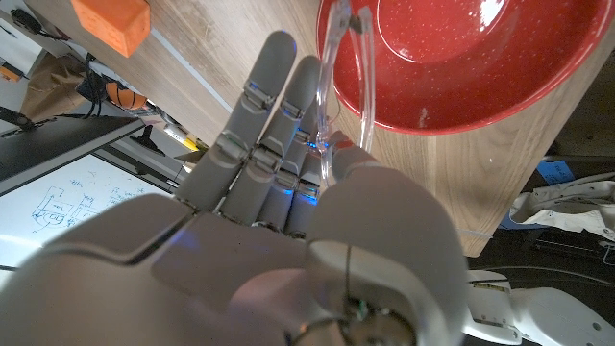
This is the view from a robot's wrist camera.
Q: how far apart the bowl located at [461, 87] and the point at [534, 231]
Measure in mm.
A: 1685
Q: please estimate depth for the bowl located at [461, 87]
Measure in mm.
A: 193
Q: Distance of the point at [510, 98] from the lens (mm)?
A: 161
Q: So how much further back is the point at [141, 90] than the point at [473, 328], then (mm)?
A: 208
